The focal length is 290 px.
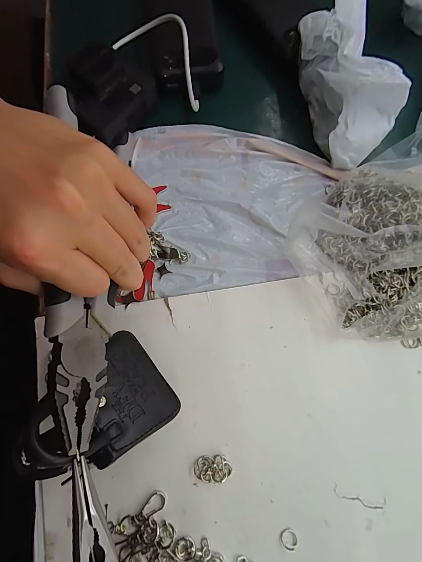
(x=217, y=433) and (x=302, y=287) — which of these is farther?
(x=302, y=287)

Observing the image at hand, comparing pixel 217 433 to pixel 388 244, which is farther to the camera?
pixel 388 244

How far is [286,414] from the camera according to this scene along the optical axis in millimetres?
240

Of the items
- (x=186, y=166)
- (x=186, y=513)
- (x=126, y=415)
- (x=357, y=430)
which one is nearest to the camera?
(x=126, y=415)

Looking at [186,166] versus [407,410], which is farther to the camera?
[186,166]

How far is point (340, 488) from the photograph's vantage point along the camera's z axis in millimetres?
229

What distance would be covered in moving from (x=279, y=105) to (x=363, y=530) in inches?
16.64

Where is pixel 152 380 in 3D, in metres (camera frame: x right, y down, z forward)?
(-0.042, 0.073, 0.203)

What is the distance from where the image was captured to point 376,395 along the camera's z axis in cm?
24.6

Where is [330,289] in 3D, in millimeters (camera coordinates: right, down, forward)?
(110, 8, 269)

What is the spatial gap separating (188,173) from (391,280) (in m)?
0.212

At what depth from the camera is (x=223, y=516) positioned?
219 mm

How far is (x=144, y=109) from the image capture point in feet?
0.955

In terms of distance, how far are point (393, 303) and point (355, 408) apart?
9.6 centimetres

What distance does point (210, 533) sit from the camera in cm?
21.4

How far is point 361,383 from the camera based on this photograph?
249mm

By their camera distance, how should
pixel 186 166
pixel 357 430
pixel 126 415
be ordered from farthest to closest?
pixel 186 166, pixel 357 430, pixel 126 415

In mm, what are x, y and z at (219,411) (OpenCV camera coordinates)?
(7, 111, 238)

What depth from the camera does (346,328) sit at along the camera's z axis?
0.259 m

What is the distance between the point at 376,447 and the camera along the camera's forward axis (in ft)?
0.775

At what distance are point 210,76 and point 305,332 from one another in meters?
0.275

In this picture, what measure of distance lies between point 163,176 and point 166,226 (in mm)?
53

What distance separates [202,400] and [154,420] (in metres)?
0.059
